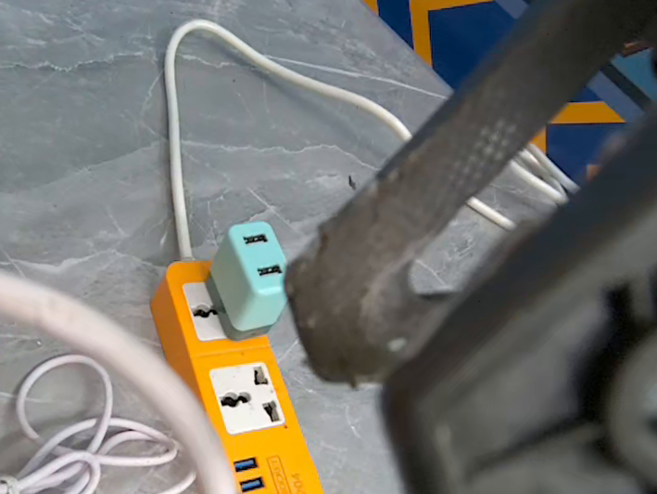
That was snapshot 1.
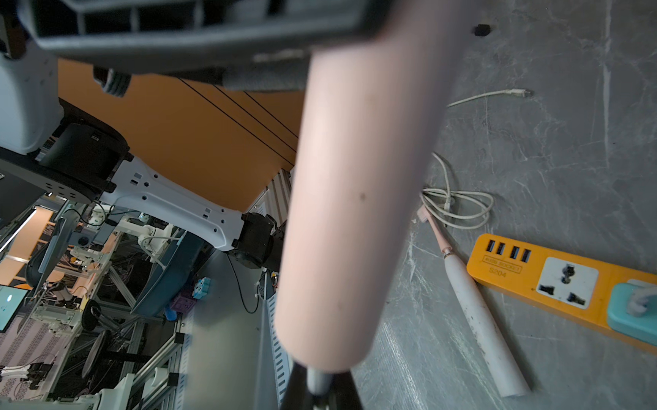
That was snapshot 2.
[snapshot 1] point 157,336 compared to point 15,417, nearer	point 15,417
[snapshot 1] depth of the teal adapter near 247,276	11.7 inches
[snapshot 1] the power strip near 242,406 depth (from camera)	12.0 inches
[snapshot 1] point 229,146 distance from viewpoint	18.0 inches
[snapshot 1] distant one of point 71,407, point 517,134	point 71,407
